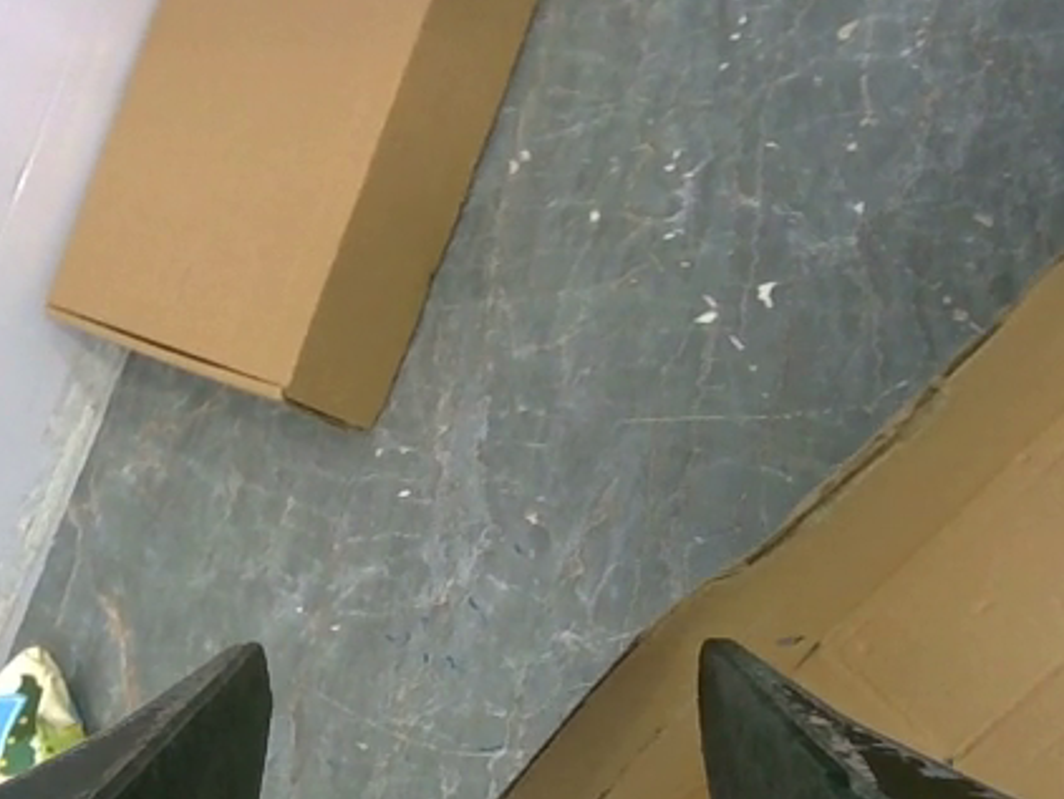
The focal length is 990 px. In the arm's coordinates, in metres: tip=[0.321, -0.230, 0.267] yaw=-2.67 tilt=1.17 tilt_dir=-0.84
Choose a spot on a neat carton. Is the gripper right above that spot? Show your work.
Neat carton: at (321, 76)
Spot straight below the gripper: (825, 712)
Gap right in the picture ≈ -0.182 m
Gap up in the picture ≈ 0.286 m
Picture right, in the arm's axes = (cos(yaw), sin(yaw)) = (cos(-2.67), sin(-2.67)) = (-0.891, -0.454)
Picture up, in the arm's axes = (-sin(yaw), cos(yaw)) = (0.454, -0.891)
Move = gap right × picture right + gap up × picture up = -0.182 × (-0.891, -0.454) + 0.286 × (0.454, -0.891) = (0.292, -0.172) m
Target = tip + move = (0.321, -0.230) + (0.292, -0.172) = (0.613, -0.402) m
Length of the move = √(0.292² + (-0.172)²) = 0.339 m
Lined up (within 0.02 m)? 0.339 ≥ 0.02, so no
